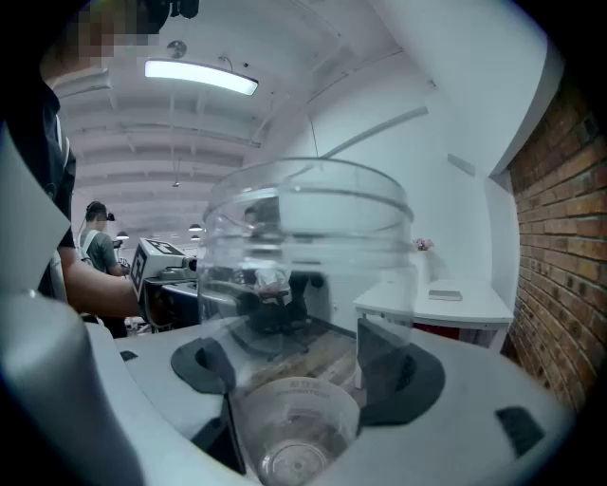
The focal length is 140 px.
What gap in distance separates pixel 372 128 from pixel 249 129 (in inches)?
89.30

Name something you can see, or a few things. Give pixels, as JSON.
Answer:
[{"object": "cup", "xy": [306, 276]}]

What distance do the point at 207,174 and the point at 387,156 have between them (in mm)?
4362

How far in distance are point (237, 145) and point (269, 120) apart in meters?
1.01

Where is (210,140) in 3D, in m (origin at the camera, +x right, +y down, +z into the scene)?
(-1.963, -2.166, 2.304)

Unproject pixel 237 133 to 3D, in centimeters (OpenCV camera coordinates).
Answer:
(-120.8, -200.9, 210.7)

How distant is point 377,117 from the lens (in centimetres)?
100.6

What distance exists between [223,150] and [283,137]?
1783 millimetres

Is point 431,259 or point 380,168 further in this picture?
point 380,168

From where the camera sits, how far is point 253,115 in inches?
77.43

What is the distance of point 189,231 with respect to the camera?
4711 millimetres

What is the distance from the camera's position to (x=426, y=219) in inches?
34.99

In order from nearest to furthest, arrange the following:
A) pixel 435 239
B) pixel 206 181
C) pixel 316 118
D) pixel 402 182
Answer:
pixel 435 239
pixel 402 182
pixel 316 118
pixel 206 181

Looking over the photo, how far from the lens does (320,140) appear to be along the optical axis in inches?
59.52

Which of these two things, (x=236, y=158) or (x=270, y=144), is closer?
(x=270, y=144)

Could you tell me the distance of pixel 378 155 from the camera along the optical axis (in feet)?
3.61

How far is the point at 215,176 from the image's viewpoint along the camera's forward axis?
3.59 m

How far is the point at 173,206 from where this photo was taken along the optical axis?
12.131 ft
